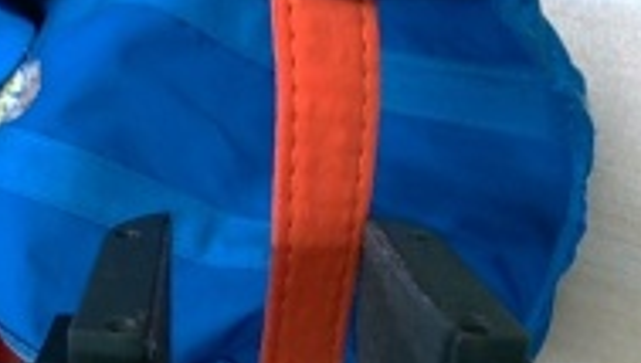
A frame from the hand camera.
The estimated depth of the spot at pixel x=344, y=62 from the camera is 101 millimetres.
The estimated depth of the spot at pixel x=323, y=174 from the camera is 90 millimetres.
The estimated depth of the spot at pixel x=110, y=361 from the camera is 70 millimetres.
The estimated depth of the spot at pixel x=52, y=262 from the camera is 157 millimetres.
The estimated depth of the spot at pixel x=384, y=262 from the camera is 88 millimetres.
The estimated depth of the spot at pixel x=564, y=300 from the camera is 153 millimetres.
